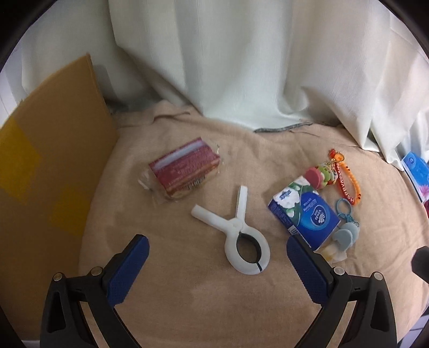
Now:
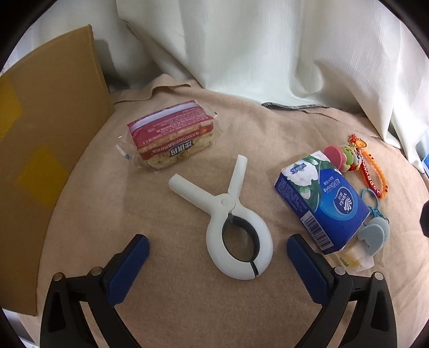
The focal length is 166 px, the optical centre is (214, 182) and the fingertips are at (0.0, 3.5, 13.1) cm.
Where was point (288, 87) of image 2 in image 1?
[276, 107]
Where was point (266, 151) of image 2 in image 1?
[260, 176]
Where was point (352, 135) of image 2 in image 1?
[331, 149]
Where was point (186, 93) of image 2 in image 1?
[186, 119]
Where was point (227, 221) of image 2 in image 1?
[238, 237]
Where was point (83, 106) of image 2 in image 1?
[93, 138]
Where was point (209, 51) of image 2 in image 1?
[206, 82]
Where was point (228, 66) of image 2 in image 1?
[223, 94]
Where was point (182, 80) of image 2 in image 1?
[181, 106]
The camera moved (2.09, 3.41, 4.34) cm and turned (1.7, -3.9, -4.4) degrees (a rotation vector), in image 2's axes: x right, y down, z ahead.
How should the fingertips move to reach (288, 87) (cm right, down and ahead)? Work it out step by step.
Same point in image 1: (276, 107)
Lens distortion: too large to triangulate
Depth ≈ 20.4 cm
Right of the camera ≈ 11.2 cm
Down from the camera ≈ -14.4 cm
Offset = (right, down, depth) - fingertips = (11.2, -14.4, 20.4) - (0.0, 3.5, 13.1) = (11.2, -17.9, 7.3) cm
Between the fingers? no
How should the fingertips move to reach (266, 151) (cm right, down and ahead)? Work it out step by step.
Same point in image 1: (260, 176)
Lens distortion: small
Corrected for the turn = (260, 176) rotated by (-1.7, 3.9, 4.4) degrees = (273, 185)
Shift in y = 185 - 151 = 34 px
Pixels from centre = 185 - 182 = 3 px
Depth = (focal length * move down - pixels from centre * move ahead) / shift = (166 * 3.41 - 3 * 4.34) / 34 = (566.06 - 13.02) / 34 = 553.04 / 34 = 16.3 cm
Right of the camera ≈ 5.3 cm
Down from the camera ≈ -3.2 cm
Offset = (right, down, depth) - fingertips = (5.3, -3.2, 16.3) - (0.0, 3.5, 13.1) = (5.3, -6.7, 3.2) cm
Between the fingers? no
